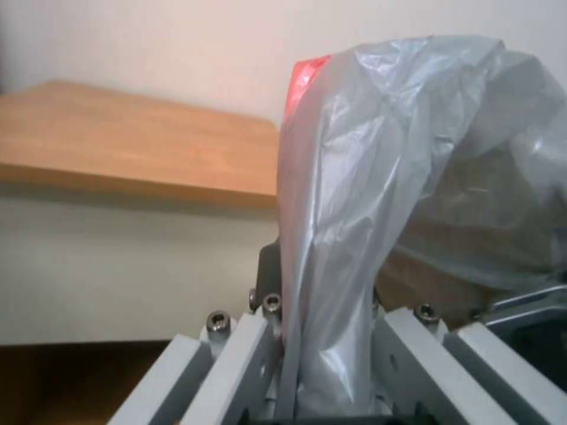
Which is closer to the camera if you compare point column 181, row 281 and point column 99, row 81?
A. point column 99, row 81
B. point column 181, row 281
B
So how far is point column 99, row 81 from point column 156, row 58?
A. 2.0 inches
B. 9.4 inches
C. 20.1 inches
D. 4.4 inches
D
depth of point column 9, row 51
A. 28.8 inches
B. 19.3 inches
B
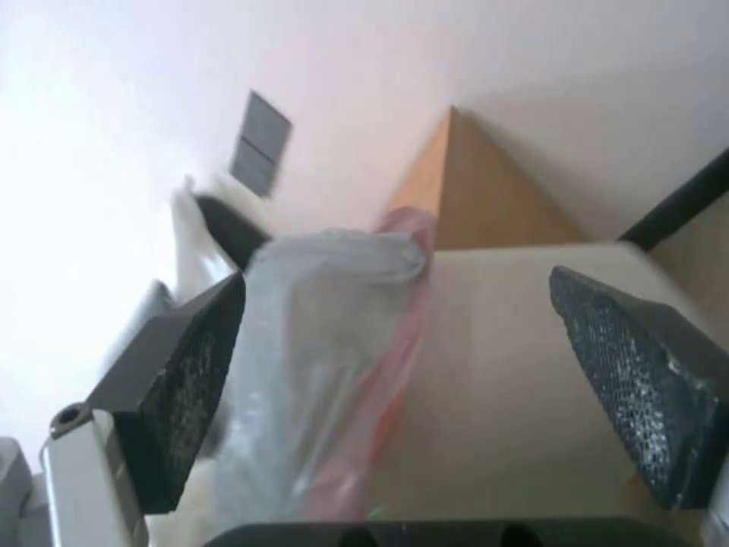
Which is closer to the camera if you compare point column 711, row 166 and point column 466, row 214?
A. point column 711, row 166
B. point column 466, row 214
B
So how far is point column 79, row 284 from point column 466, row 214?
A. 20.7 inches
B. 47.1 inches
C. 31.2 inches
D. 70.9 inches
B
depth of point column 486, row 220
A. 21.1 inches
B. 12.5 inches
A
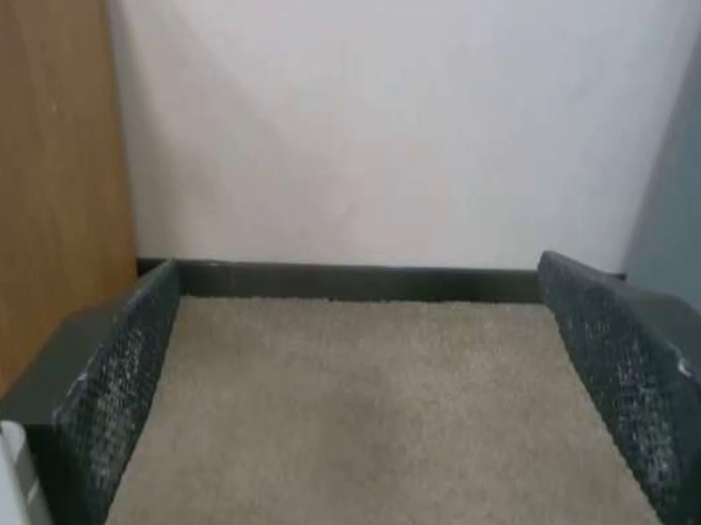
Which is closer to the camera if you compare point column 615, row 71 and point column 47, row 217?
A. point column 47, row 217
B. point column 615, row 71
A
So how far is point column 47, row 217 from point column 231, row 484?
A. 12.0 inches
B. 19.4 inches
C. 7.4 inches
A
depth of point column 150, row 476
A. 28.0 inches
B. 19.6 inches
B
